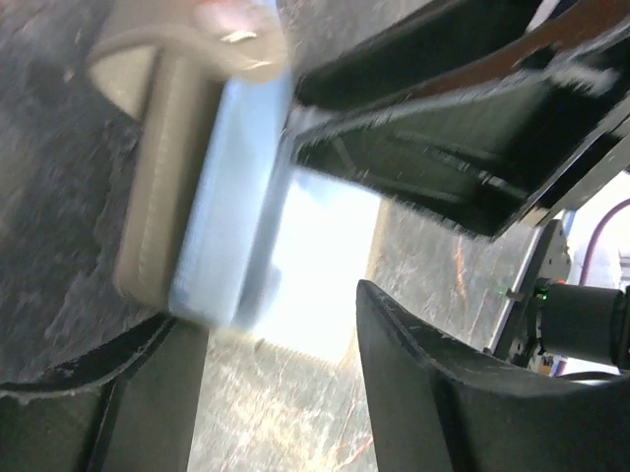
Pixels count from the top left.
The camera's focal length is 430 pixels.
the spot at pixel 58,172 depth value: 12 cm
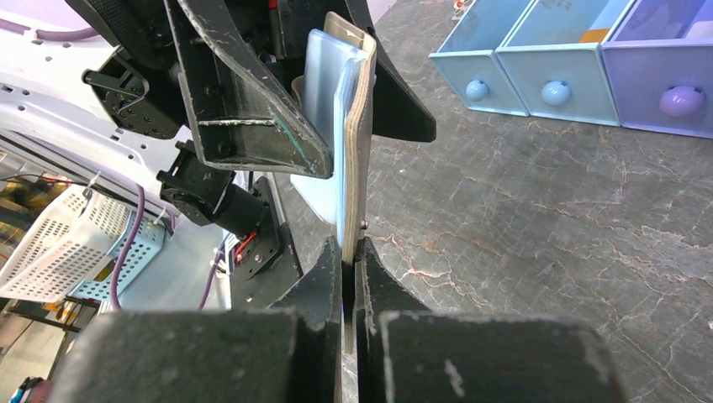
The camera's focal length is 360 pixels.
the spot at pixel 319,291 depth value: 9 cm
